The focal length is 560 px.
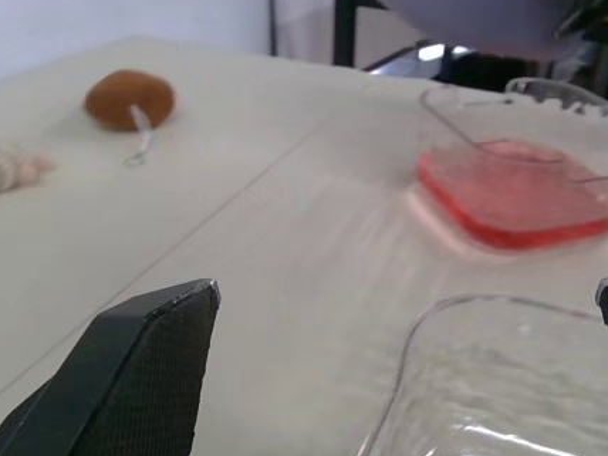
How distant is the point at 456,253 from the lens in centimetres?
38.8

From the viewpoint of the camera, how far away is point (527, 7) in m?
0.272

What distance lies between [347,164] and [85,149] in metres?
0.232

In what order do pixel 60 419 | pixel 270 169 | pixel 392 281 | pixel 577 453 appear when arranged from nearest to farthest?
1. pixel 60 419
2. pixel 577 453
3. pixel 392 281
4. pixel 270 169

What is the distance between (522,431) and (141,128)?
41.6 centimetres

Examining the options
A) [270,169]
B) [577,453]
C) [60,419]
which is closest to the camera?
[60,419]

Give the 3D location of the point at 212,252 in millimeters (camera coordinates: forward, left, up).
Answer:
(386, 61, -17)

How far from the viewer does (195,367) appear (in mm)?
88

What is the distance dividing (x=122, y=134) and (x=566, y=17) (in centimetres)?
40.3

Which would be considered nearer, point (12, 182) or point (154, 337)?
point (154, 337)

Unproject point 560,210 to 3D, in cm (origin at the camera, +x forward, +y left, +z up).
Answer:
(37.3, -17.8, 1.2)

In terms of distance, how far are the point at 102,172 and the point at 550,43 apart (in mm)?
356

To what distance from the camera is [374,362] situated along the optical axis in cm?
29.6

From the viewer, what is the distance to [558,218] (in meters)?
0.377

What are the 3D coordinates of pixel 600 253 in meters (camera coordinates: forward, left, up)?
(0.391, -0.218, -0.019)

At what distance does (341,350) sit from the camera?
0.304 m

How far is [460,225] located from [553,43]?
0.143 metres

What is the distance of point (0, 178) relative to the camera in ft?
1.481

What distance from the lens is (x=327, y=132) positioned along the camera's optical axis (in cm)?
55.7

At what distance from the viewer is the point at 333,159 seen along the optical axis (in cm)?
50.6

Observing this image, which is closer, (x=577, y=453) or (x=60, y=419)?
(x=60, y=419)

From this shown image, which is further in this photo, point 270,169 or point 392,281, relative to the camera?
point 270,169
